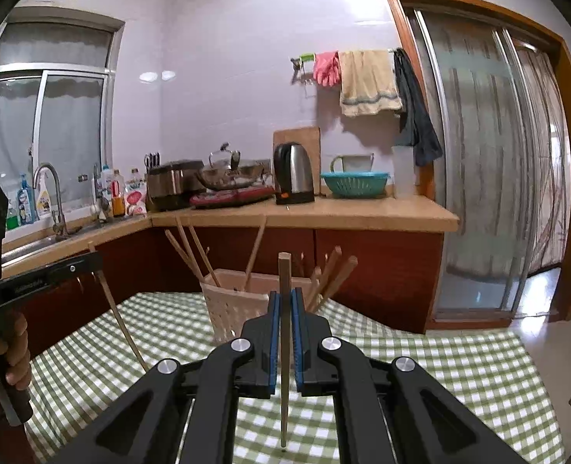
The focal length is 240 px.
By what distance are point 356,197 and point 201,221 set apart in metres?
0.601

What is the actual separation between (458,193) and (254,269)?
49.77 inches

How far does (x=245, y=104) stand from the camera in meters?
1.243

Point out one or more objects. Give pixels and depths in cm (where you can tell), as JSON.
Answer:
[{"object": "counter", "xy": [360, 214], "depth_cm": 61.2}, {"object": "table", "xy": [438, 365], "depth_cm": 29.0}, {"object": "utensil basket", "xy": [240, 307], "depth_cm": 33.2}, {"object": "wok", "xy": [232, 175], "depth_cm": 94.9}, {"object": "sink", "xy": [46, 245]}, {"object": "bowl", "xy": [355, 185], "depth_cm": 87.4}]

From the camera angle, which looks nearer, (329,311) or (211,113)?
(329,311)

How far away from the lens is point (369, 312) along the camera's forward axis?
67.5 centimetres

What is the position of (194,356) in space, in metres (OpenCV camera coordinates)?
(-0.170, 0.231, 0.377)

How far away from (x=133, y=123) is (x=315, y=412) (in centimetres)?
182.5

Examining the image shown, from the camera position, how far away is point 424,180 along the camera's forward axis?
966 mm

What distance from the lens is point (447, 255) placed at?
125.2cm

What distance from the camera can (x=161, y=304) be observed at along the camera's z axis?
1.857 ft

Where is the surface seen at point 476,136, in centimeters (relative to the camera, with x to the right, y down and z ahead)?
(116.8, -59.4, 101.6)

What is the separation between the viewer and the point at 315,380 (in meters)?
0.061

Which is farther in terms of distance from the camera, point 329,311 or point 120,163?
point 120,163

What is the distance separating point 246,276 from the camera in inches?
15.14

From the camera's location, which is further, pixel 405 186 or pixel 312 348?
pixel 405 186

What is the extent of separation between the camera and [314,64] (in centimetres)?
95.0

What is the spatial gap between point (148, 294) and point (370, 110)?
3.737 ft
